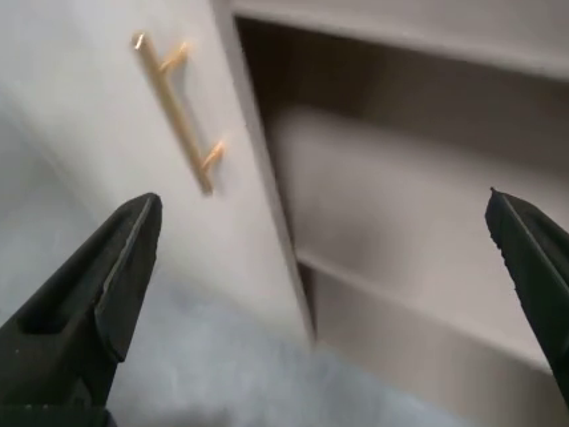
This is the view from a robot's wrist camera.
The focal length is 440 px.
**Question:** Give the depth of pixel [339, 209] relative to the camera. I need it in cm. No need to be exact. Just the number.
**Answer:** 52

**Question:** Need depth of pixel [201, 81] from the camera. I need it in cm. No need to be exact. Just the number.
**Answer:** 32

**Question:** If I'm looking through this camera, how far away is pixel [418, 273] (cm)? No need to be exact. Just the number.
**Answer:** 47

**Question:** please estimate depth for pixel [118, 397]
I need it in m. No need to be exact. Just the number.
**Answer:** 0.87

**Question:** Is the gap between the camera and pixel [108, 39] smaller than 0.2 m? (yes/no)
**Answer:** No

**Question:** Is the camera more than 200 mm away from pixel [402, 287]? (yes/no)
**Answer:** Yes

